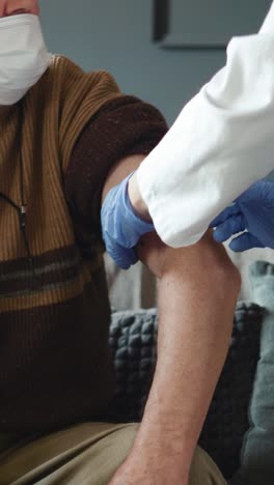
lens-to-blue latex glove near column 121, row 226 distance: 1.48 m
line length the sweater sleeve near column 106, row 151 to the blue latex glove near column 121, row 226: 0.15 m
